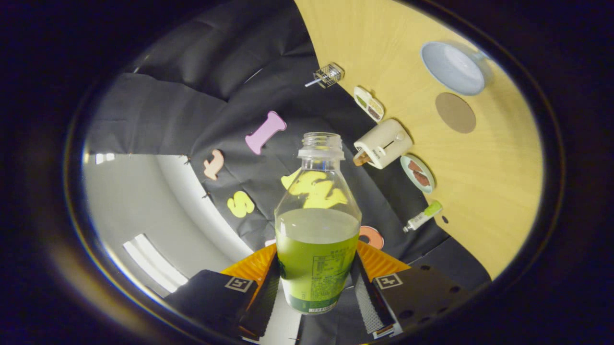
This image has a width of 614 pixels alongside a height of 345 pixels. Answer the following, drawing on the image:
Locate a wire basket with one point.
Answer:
[328,75]

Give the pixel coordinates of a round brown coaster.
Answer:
(455, 113)

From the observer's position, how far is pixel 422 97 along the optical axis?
262 mm

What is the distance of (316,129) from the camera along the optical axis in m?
0.75

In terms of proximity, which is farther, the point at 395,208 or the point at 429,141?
the point at 395,208

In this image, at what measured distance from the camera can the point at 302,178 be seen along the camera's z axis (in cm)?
10.3

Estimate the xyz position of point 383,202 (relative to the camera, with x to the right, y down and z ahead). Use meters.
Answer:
(0.382, 0.164, 0.750)

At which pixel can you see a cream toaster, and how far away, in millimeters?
(383,143), 444 millimeters

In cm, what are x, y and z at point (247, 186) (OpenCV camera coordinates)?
(-39.3, 7.5, 89.5)

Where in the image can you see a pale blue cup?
[453,67]

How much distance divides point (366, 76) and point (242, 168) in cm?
84.4

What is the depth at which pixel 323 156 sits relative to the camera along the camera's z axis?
9.9 cm

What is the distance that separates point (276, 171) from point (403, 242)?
934 millimetres

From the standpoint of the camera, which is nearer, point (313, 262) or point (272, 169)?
point (313, 262)

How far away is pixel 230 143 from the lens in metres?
0.88

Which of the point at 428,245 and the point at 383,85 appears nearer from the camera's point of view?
the point at 383,85

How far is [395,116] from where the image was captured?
1.532 feet

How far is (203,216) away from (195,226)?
14.8 centimetres

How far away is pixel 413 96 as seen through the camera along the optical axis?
29.4cm

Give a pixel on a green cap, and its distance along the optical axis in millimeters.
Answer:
(435, 208), 486 millimeters

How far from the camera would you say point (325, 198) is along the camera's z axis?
0.310ft

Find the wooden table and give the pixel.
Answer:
(479, 182)

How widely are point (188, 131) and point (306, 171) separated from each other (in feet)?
4.21
